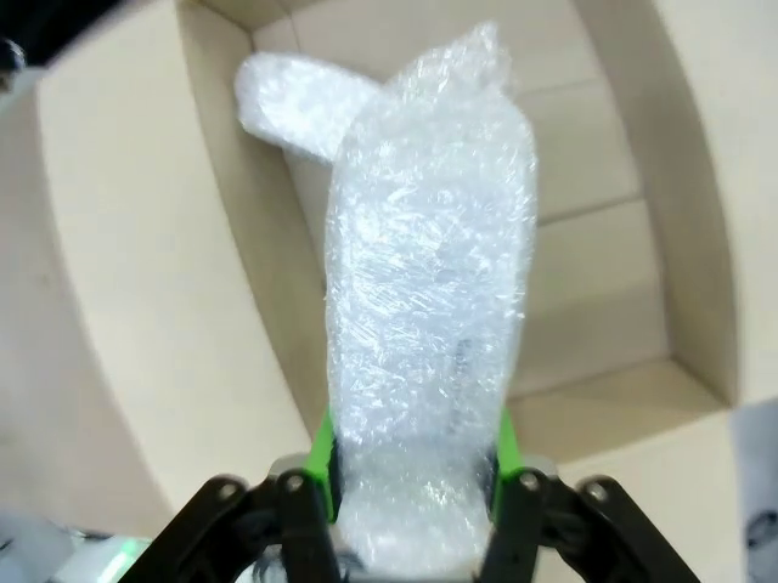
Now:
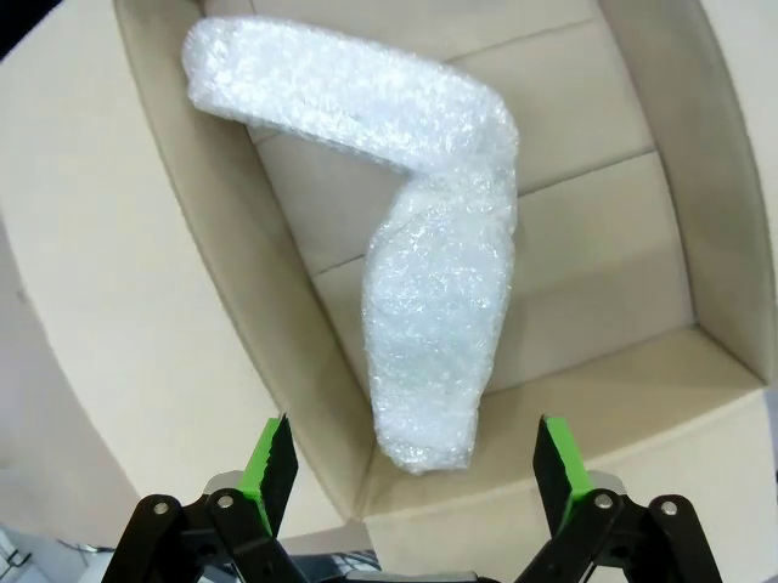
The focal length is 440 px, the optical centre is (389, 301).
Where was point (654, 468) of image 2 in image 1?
[622, 479]
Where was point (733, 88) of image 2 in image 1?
[709, 148]
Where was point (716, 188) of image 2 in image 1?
[692, 235]
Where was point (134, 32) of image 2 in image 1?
[194, 56]
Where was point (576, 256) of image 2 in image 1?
[566, 289]
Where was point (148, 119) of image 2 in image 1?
[205, 137]
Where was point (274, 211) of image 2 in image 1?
[301, 228]
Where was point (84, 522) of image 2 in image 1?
[79, 505]
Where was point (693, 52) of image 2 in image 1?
[678, 115]
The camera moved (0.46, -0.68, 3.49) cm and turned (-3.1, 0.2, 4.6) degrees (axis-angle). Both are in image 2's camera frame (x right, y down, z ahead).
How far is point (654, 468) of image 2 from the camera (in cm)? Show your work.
Same point in image 1: (622, 479)
Lens distortion: too large to triangulate
Depth ≈ 19.5 cm
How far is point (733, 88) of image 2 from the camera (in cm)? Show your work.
Same point in image 1: (709, 148)
Lens distortion: too large to triangulate
Depth ≈ 13.1 cm
